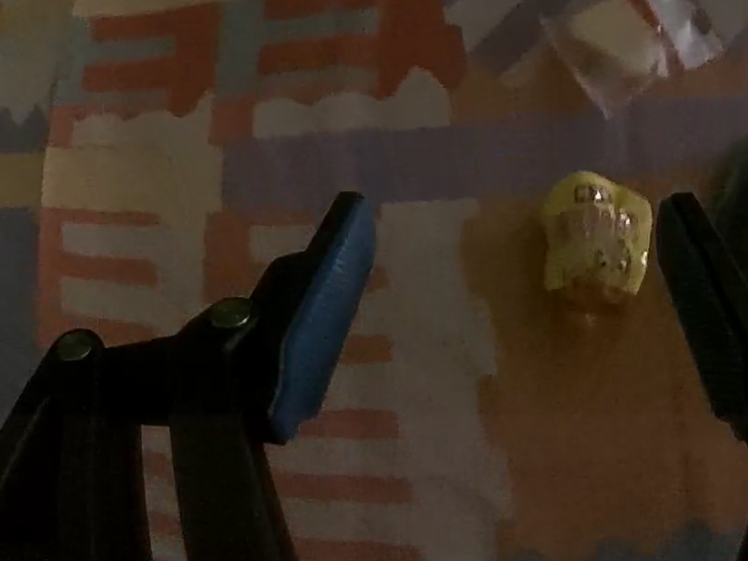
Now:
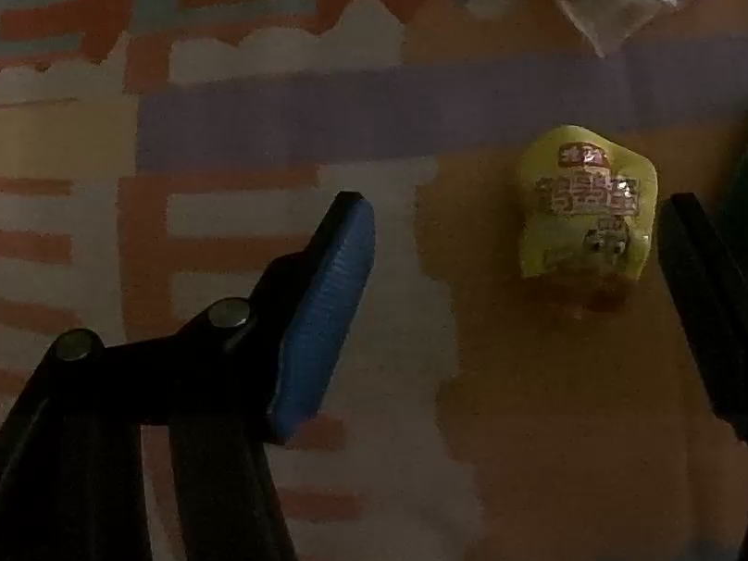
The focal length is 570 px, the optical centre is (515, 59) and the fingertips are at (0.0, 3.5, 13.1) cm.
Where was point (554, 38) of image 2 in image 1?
[570, 103]
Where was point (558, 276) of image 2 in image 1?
[574, 289]
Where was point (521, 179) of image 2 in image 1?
[545, 214]
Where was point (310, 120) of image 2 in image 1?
[374, 168]
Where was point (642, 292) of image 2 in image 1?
[641, 303]
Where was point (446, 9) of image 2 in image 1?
[485, 81]
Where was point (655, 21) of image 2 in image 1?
[651, 89]
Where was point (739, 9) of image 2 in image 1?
[720, 77]
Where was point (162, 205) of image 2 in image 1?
[245, 237]
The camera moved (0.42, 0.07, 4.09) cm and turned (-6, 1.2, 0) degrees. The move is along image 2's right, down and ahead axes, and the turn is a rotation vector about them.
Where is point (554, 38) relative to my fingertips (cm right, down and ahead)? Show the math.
In image 1: (570, 103)
Lens distortion: small
Without the rotation = (570, 103) rotated by (6, -1.2, 0) degrees = (558, 43)
Shift in y = 43 - 38 = 5 px, too small to triangulate
Estimated depth ~ 15.8 cm
Right of the camera = (x - centre x) * depth / focal length = (554 - 515) * 15.8 / 570 = 1.1 cm
Down from the camera = (y - centre y) * depth / focal length = (38 - 59) * 15.8 / 570 = -0.6 cm
Offset = (right, down, depth) - fingertips = (1.1, -0.6, 15.8) - (0.0, 3.5, 13.1) = (1.1, -4.1, 2.7) cm
Would the fingertips close on that exact spot? no
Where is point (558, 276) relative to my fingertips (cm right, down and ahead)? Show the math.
In image 1: (574, 289)
Lens distortion: too large to triangulate
Estimated depth ~ 12.6 cm
Right of the camera ~ 1.0 cm
Down from the camera ~ 5.1 cm
Offset = (right, down, depth) - fingertips = (1.0, 5.1, 12.6) - (0.0, 3.5, 13.1) = (1.0, 1.6, -0.5) cm
Would the fingertips close on that exact spot? maybe
